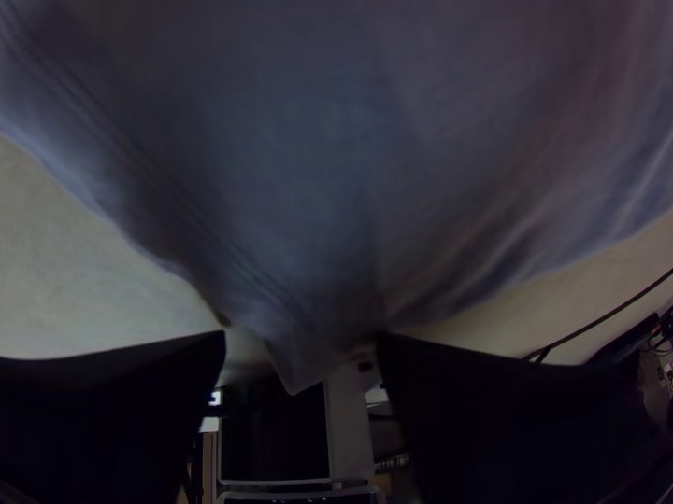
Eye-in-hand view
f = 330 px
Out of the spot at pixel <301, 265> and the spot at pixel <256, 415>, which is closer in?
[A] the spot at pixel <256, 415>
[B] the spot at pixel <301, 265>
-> B
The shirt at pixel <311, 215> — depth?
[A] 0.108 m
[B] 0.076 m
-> B
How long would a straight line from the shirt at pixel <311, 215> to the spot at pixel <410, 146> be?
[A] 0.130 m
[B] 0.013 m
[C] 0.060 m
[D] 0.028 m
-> D
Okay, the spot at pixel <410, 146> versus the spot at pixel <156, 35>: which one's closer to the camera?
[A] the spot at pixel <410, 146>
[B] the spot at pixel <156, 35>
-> B
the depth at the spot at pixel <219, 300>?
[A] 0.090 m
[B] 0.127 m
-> A
